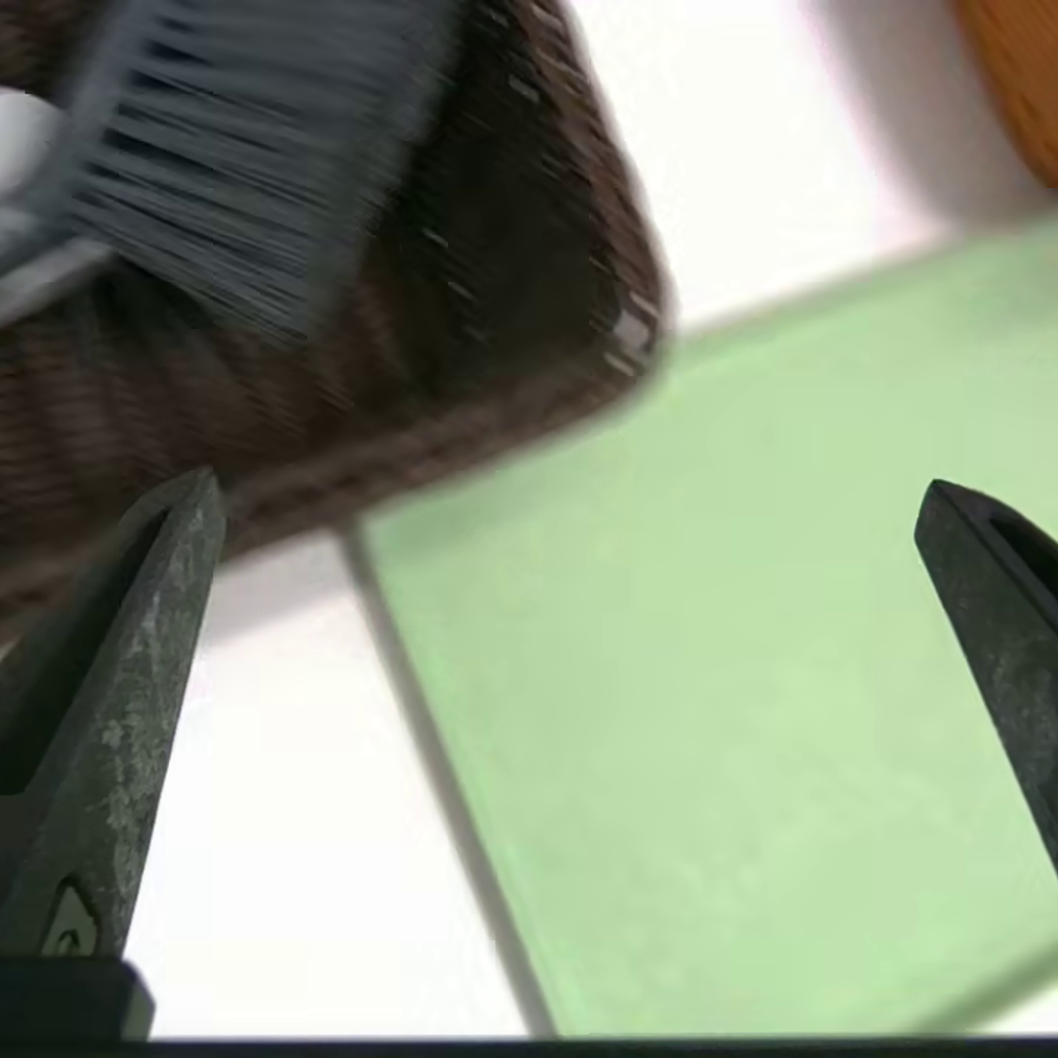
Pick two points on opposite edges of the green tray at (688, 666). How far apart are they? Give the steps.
Physical size ≈ 27.0 cm
Opposite edges: (758, 319), (1027, 989)
Size in the image = √((1027 − 758)² + (989 − 319)²) = 722 px
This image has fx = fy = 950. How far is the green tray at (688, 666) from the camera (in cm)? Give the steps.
Distance from the camera = focal length × physical size ÷ size in the image = 950 × 27.0 ÷ 722 = 35.5 cm
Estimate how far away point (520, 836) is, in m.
0.322
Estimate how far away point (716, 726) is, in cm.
34.0
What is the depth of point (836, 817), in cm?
34.3
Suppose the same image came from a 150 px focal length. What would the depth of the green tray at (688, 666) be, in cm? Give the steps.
Distance from the camera = focal length × physical size ÷ size in the image = 150 × 27.0 ÷ 722 = 5.6 cm
